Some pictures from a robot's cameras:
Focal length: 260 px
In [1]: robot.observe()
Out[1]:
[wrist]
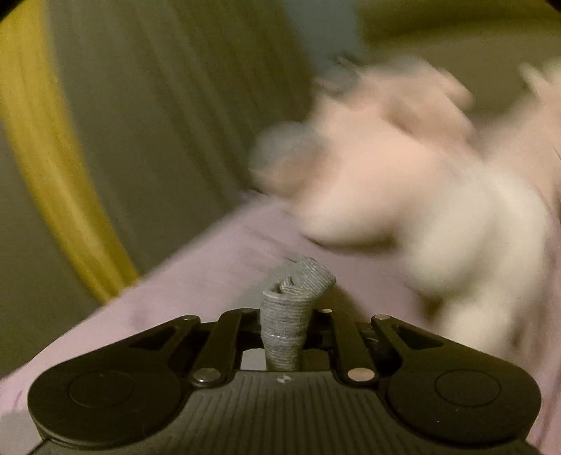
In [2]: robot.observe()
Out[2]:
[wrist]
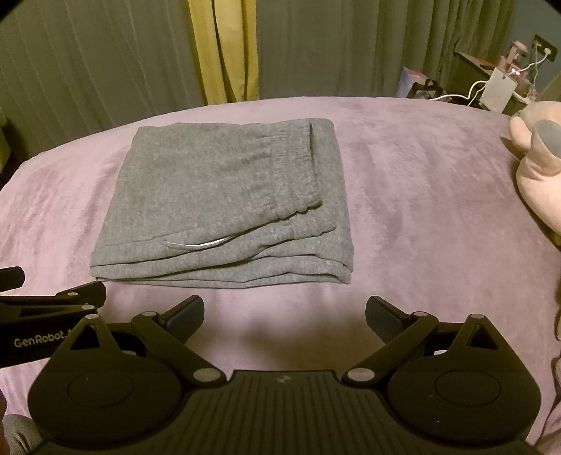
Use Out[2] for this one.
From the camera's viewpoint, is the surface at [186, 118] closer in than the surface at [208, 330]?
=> no
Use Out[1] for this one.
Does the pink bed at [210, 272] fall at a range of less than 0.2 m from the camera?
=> no
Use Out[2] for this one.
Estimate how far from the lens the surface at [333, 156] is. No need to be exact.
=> I'd estimate 0.36 m.
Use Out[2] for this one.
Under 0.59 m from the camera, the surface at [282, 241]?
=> yes
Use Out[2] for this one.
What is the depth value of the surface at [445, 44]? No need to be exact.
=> About 0.86 m.
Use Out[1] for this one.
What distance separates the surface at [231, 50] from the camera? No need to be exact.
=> Its depth is about 1.15 m.
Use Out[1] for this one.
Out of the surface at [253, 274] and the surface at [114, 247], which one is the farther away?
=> I think the surface at [114, 247].
